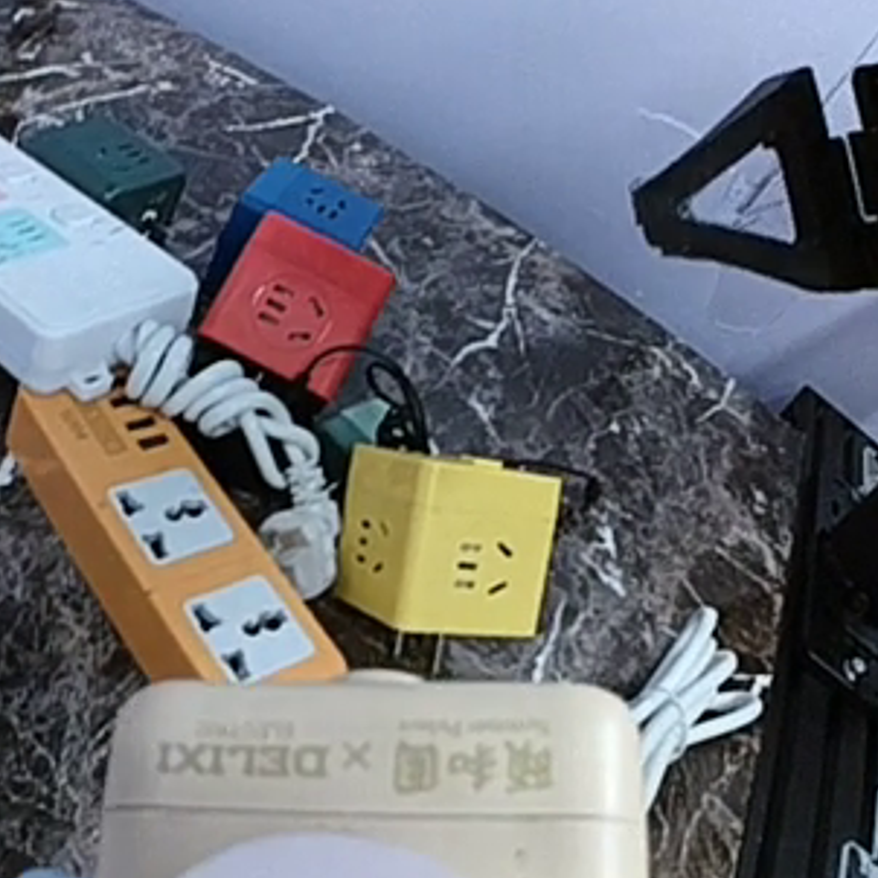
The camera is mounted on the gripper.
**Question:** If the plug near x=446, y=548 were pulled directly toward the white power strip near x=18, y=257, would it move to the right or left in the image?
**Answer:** left

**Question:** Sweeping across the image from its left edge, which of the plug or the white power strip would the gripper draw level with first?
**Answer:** the white power strip

